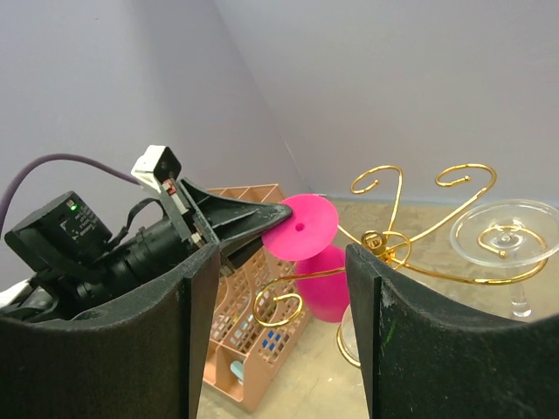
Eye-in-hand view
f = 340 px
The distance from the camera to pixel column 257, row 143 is 40 inches.
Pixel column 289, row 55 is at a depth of 33 inches.
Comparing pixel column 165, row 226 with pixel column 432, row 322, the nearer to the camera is pixel column 432, row 322.
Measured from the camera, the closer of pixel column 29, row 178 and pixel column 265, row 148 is pixel column 29, row 178.
